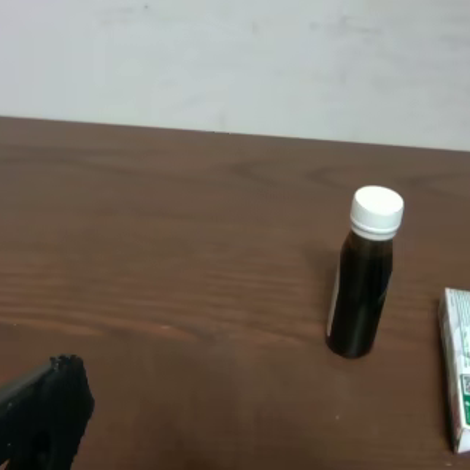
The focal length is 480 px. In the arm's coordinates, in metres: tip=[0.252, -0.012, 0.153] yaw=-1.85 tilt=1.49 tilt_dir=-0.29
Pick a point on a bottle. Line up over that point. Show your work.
Bottle: at (365, 263)
Going straight down, the gripper lands: below the image
Offset right in the image ≈ 0.048 m
Offset up in the image ≈ 0.159 m
Image right, in the arm's axes = (cos(yaw), sin(yaw)) = (cos(-1.85), sin(-1.85)) = (-0.276, -0.961)
Image up, in the arm's axes = (-sin(yaw), cos(yaw)) = (0.961, -0.276)
Move = offset right × image right + offset up × image up = 0.048 × (-0.276, -0.961) + 0.159 × (0.961, -0.276) = (0.140, -0.090) m
Goal = tip + move = (0.252, -0.012) + (0.140, -0.090) = (0.392, -0.102) m
Distance to move = √(0.140² + (-0.090)²) = 0.166 m
Lined up already (within 0.02 m)? 0.166 ≥ 0.02, so no
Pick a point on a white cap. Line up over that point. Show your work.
White cap: at (378, 202)
Going straight down, the gripper lands: below the image
Offset right in the image ≈ 0.050 m
Offset up in the image ≈ 0.169 m
Image right, in the arm's axes = (cos(yaw), sin(yaw)) = (cos(-1.85), sin(-1.85)) = (-0.276, -0.961)
Image up, in the arm's axes = (-sin(yaw), cos(yaw)) = (0.961, -0.276)
Move = offset right × image right + offset up × image up = 0.050 × (-0.276, -0.961) + 0.169 × (0.961, -0.276) = (0.149, -0.095) m
Goal = tip + move = (0.252, -0.012) + (0.149, -0.095) = (0.401, -0.107) m
Distance to move = √(0.149² + (-0.095)²) = 0.177 m
Lined up already (within 0.02 m)? 0.177 ≥ 0.02, so no
